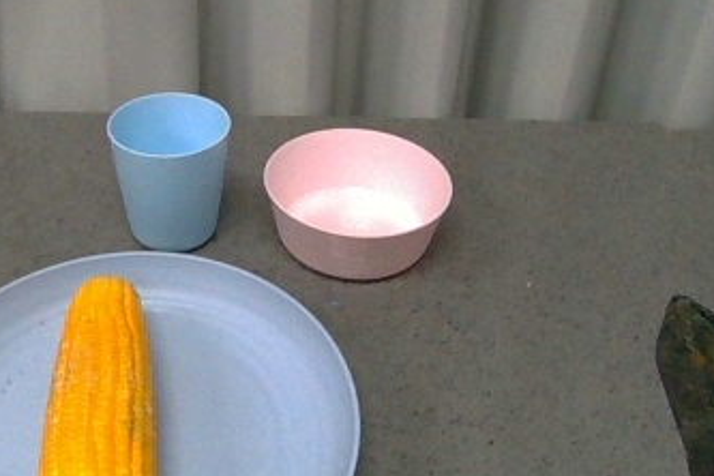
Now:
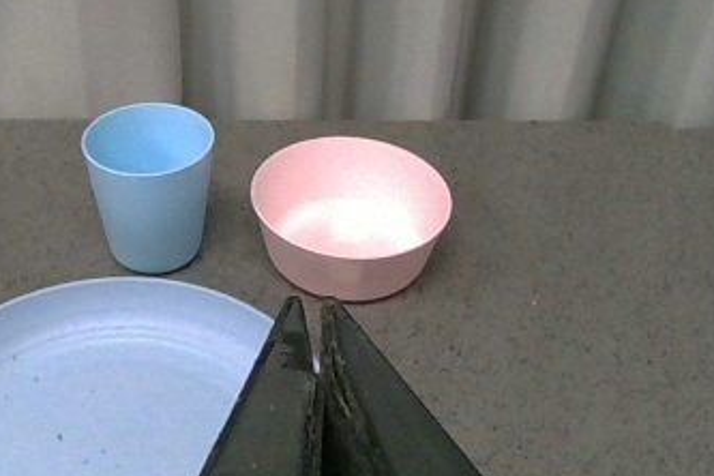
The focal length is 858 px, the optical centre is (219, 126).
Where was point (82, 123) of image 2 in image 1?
[105, 114]
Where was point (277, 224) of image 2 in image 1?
[289, 206]
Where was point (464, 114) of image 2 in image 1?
[468, 112]
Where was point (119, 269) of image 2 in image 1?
[139, 247]
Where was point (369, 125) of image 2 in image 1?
[377, 121]
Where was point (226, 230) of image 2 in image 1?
[240, 214]
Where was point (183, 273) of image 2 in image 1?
[199, 251]
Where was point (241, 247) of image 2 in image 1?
[253, 230]
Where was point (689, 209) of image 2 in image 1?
[680, 202]
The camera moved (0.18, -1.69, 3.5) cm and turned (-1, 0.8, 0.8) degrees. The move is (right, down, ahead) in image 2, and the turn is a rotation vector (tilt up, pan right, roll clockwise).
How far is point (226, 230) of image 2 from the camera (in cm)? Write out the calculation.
In image 1: (240, 214)
Lens distortion: small
Corrected for the turn = (240, 214) rotated by (1, -0.8, -0.8) degrees = (229, 199)
Shift in y = 199 - 230 = -31 px
Pixels from centre = 199 - 126 = 73 px
Depth = (focal length * move down - pixels from centre * move ahead) / shift = (858 * (-1.69) - 73 * 3.5) / (-31) = (-1450.02 - 255.5) / (-31) = -1705.52 / (-31) = 55.0 cm
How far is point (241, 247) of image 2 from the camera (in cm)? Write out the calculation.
In image 1: (253, 230)
Lens distortion: small
Corrected for the turn = (253, 230) rotated by (1, -0.8, -0.8) degrees = (242, 214)
Shift in y = 214 - 247 = -33 px
Pixels from centre = 214 - 126 = 88 px
Depth = (focal length * move down - pixels from centre * move ahead) / shift = (858 * (-1.69) - 88 * 3.5) / (-33) = (-1450.02 - 308) / (-33) = -1758.02 / (-33) = 53.3 cm
